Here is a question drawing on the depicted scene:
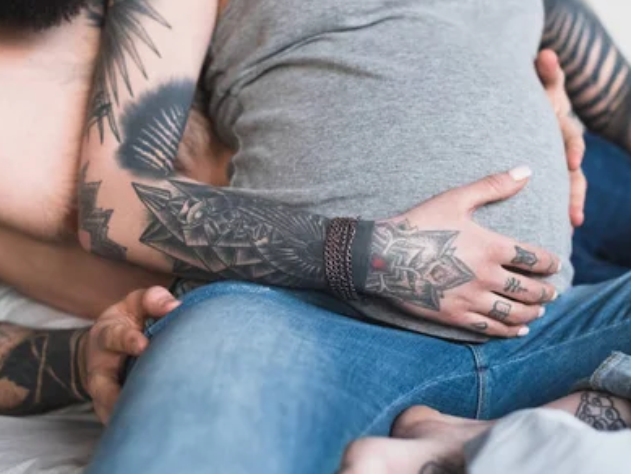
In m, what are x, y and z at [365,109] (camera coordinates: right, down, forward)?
(0.06, -0.15, 1.20)

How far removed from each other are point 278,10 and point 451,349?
50cm

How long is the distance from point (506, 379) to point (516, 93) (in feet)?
1.18

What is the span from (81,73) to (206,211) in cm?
35

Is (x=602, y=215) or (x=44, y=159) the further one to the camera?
(x=602, y=215)

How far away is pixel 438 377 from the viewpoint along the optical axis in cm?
106

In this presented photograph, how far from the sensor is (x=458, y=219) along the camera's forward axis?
3.59 ft

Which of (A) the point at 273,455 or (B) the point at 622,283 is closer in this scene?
(A) the point at 273,455

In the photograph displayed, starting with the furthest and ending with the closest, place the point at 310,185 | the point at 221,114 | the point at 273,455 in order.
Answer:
the point at 221,114 → the point at 310,185 → the point at 273,455

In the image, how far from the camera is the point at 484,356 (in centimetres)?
110

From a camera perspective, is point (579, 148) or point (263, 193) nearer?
point (263, 193)

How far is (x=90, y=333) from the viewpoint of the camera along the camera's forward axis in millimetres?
1181

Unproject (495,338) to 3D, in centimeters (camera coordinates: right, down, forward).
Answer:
(20, 11, 112)

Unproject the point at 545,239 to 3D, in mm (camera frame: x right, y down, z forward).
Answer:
(266, 3, 1177)

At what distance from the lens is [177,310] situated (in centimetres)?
102

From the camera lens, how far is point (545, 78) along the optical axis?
144cm

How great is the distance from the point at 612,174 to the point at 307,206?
0.63 meters

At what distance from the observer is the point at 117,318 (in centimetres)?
111

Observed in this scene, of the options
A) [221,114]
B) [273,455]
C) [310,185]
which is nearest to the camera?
[273,455]

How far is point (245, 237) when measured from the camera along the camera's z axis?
112 centimetres

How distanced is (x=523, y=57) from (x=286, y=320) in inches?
21.6

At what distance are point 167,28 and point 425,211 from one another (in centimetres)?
42

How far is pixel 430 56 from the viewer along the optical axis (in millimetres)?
1233
